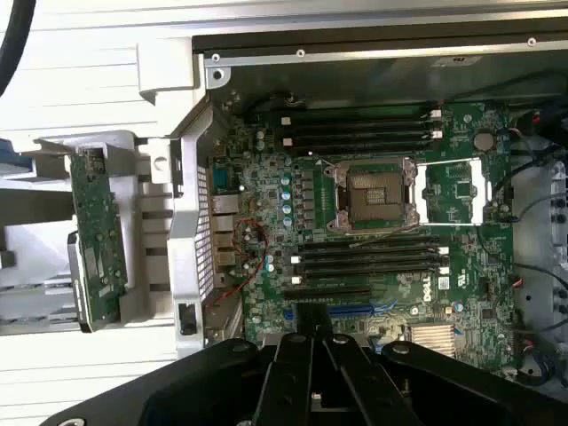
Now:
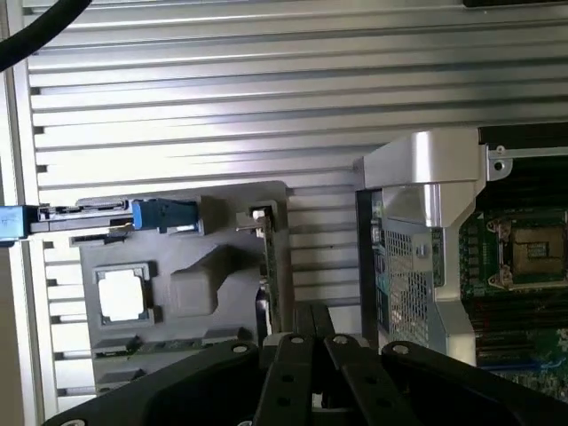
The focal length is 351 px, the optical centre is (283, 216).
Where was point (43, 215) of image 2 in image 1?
out of view
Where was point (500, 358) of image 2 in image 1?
[340, 304]
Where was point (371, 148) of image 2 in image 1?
hidden
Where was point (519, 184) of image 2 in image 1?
[355, 129]
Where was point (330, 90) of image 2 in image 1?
hidden
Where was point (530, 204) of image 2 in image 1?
[367, 150]
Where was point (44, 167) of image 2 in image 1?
out of view
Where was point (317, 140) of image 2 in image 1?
hidden
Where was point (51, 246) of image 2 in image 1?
out of view
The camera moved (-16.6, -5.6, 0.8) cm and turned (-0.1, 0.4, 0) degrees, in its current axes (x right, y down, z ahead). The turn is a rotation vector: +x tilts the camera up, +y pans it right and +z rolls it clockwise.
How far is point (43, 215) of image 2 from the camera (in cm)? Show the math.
In image 1: out of view, so can't triangulate
Depth ≈ 21.0 cm
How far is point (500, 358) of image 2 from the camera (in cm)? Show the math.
In image 1: (340, 304)
Lens distortion: small
Without the rotation = (340, 304) rotated by (0.1, -0.4, 0) degrees = (337, 303)
Disparity in x = 337 − 500 = -163 px
Pixels from centre = 337 − 283 = 54 px
Depth = (focal length × move right − pixels from centre × move ahead) / disparity = (351 × (-16.6) − 54 × 0.8) / (-163) = (-5826.6 − 43.2) / (-163) = -5869.8 / (-163) = 36.0 cm
